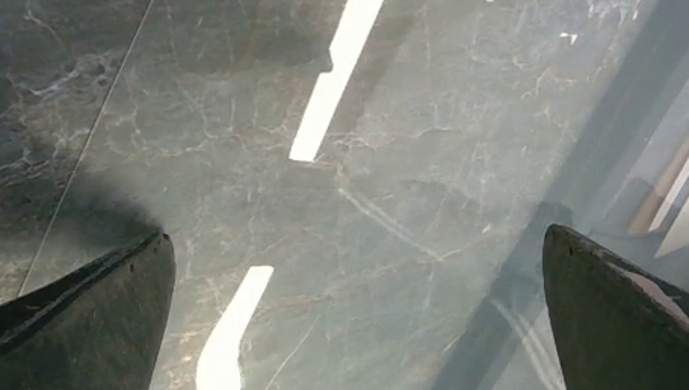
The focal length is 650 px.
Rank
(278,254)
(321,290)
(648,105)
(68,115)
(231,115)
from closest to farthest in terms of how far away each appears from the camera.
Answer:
1. (68,115)
2. (231,115)
3. (278,254)
4. (321,290)
5. (648,105)

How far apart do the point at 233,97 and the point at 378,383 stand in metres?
0.155

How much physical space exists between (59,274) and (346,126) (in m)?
0.074

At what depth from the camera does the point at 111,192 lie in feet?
0.446

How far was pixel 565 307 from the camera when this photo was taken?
12.9 centimetres

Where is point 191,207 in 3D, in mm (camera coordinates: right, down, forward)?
(-35, 3, 151)

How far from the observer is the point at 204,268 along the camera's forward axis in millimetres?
165

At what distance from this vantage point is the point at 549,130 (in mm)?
224

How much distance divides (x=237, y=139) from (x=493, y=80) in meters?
0.082

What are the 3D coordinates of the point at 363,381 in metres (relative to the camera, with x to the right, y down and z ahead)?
(0.007, 0.070, 0.249)

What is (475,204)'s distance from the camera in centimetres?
22.3

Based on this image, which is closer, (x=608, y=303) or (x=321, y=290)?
(x=608, y=303)

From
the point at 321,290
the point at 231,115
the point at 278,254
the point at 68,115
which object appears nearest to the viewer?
the point at 68,115

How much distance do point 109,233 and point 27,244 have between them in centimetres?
1.6

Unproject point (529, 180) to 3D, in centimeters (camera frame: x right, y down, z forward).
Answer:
(6.7, -0.5, 23.6)

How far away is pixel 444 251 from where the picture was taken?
0.752 ft

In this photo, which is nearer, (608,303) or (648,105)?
(608,303)

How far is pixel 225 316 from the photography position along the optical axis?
0.180 meters

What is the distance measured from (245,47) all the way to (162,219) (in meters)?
0.044

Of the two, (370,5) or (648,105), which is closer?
(370,5)

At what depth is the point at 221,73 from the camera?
0.134 meters

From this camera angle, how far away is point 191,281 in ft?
0.540

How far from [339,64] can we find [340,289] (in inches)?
3.14
